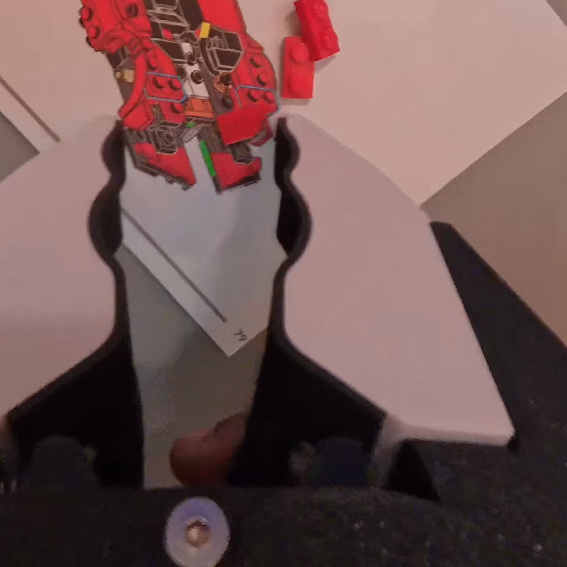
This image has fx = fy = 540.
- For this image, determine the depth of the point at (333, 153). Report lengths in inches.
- Approximately 4.3 in.
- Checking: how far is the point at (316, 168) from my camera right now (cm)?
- I'd estimate 10.4 cm.
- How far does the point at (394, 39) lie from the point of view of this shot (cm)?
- The camera is 13.8 cm from the point at (394, 39).
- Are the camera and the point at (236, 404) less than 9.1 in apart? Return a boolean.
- True
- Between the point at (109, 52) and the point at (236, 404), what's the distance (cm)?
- Roughly 11.0 cm in a straight line.
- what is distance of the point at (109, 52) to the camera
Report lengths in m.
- I'd estimate 0.131 m.
